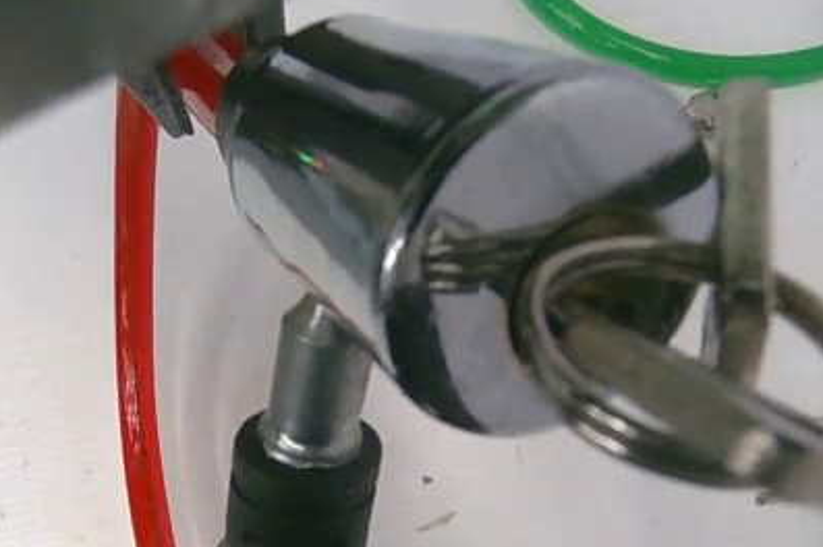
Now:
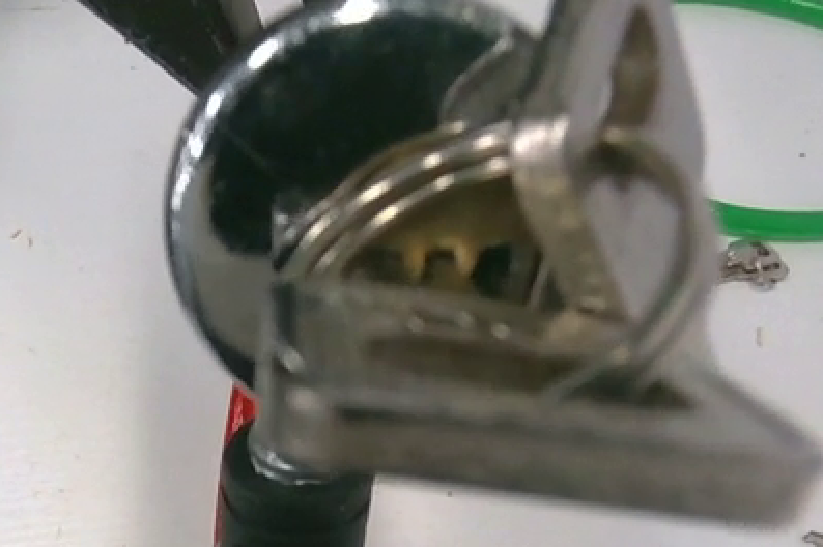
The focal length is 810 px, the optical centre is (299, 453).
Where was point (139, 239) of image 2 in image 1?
[72, 142]
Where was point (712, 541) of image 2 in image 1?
hidden
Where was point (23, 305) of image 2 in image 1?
out of view
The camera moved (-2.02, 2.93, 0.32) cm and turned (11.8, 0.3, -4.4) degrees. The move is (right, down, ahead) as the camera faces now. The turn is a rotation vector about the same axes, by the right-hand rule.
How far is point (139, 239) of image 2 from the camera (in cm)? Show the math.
Match in image 1: (72, 142)
Lens distortion: small
Corrected for the turn = (72, 142) rotated by (-11.8, -0.3, 4.4) degrees = (97, 306)
Disparity in y = 306 − 239 = 67 px
Pixels from centre = 306 − 453 = -147 px
Depth = (focal length × move down − pixels from centre × move ahead) / disparity = (810 × 2.93 − (-147) × 0.32) / 67 = (2373.3 − (-47.04)) / 67 = 2420.34 / 67 = 36.1 cm
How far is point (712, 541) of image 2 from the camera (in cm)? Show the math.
Match in image 1: hidden, so can't triangulate
Estimated depth ≈ 30.0 cm
